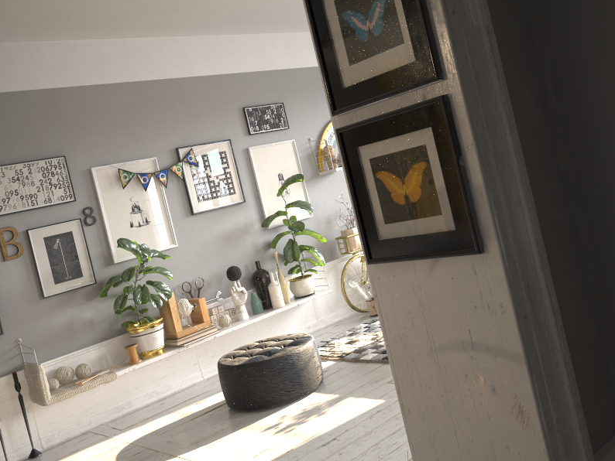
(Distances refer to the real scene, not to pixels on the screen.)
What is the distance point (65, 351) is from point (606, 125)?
4.59 metres

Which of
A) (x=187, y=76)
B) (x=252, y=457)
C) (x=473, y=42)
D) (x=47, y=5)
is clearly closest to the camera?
(x=473, y=42)

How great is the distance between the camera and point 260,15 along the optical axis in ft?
20.0

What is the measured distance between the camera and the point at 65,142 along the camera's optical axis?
5440 millimetres

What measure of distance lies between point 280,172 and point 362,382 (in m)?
2.62

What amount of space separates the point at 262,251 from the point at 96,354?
1802 mm

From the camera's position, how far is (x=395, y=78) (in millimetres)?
1572

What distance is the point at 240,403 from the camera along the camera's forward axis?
15.6 ft

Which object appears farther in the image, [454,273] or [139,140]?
[139,140]

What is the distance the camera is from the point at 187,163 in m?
6.09

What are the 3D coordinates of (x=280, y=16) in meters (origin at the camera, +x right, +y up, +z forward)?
(-0.26, 1.99, 6.28)

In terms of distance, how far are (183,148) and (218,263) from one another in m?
1.07

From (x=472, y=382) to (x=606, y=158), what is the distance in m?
0.66

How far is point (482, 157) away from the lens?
147 centimetres

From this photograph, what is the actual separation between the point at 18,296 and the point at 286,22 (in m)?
3.44

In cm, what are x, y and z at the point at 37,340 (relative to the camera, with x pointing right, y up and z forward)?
(-198, -81, 518)

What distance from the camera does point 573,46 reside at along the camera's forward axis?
169 centimetres

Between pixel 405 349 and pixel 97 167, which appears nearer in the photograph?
pixel 405 349

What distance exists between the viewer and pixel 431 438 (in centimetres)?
177

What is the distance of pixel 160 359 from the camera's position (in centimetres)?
545

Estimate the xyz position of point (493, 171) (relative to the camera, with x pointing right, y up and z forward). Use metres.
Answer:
(0.41, 0.13, 1.49)

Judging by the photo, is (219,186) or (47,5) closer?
(47,5)

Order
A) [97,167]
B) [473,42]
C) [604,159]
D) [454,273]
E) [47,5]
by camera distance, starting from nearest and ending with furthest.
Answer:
1. [473,42]
2. [454,273]
3. [604,159]
4. [47,5]
5. [97,167]
